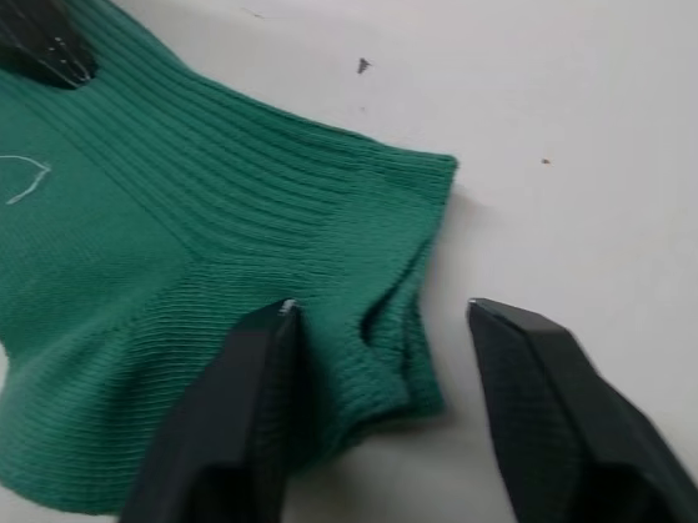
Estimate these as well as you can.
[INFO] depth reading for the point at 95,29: 5.6 inches
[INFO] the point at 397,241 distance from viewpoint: 4.0 inches
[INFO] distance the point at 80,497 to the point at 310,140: 3.3 inches
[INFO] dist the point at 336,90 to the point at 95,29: 2.9 inches
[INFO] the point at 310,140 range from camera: 4.5 inches
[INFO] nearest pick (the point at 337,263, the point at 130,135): The point at 337,263
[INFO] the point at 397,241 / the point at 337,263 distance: 0.5 inches
